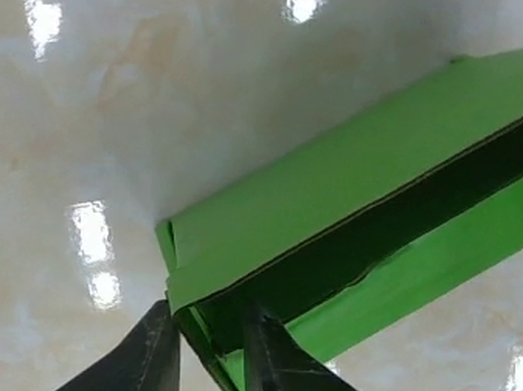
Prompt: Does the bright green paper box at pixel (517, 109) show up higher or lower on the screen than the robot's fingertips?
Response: In the picture, the bright green paper box at pixel (517, 109) appears higher than the robot's fingertips.

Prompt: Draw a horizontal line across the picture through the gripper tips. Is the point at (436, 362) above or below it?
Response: The point at (436, 362) appears below the gripper tips in the picture.

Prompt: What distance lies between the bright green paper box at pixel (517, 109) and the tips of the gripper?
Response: Around 83 millimetres to the bright green paper box.

